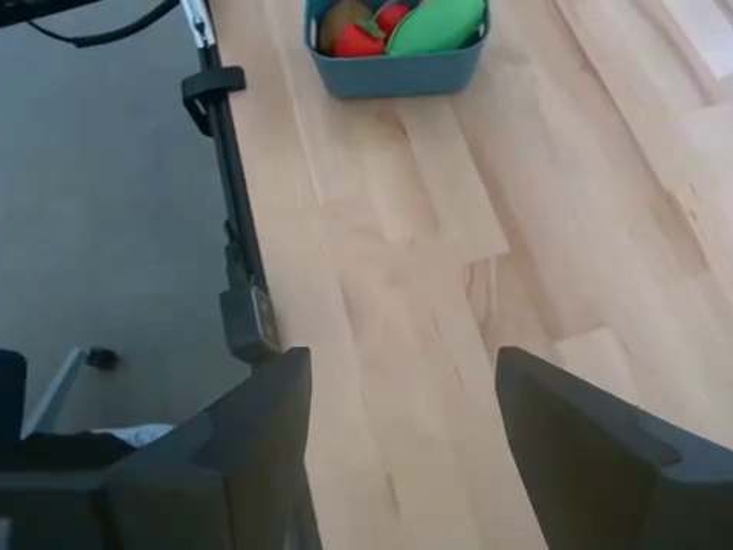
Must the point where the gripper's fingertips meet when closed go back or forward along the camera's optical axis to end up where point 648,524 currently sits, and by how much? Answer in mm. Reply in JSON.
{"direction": "back", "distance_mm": 49}

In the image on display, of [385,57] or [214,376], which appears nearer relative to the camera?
[385,57]

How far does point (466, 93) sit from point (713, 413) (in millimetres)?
322

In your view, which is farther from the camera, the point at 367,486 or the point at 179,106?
the point at 179,106

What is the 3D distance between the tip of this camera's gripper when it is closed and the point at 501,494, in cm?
27.2

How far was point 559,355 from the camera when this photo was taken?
0.365m

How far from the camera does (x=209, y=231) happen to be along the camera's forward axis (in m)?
1.373

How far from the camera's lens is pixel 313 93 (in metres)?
0.470

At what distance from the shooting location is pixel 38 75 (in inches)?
64.27

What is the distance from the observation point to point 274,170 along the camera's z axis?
443mm

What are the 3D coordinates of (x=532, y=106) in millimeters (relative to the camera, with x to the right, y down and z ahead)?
(149, -152, 446)

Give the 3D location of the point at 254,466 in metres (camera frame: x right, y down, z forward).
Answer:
(-0.015, 0.026, 0.066)

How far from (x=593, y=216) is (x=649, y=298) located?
7.7 cm

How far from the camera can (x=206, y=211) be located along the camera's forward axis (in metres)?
1.397

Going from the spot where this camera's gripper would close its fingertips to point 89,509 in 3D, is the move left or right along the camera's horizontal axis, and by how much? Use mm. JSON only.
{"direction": "left", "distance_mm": 29}

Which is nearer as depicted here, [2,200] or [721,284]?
[721,284]

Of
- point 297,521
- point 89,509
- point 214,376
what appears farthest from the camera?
point 214,376

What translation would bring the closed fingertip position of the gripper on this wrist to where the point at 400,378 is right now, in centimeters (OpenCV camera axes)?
(1.6, 5.7, 25.8)

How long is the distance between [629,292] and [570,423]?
346 mm

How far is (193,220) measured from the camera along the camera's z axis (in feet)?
4.558

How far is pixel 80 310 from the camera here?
1316 millimetres

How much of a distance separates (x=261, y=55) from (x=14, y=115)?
1.527 metres

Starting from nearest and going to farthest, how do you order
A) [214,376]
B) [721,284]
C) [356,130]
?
[721,284]
[356,130]
[214,376]

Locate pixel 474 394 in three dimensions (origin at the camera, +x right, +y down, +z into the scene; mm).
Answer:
(78, 87, 359)

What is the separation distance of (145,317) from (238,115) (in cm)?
98.5

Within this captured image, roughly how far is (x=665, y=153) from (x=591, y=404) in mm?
422

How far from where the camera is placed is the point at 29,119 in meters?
1.566
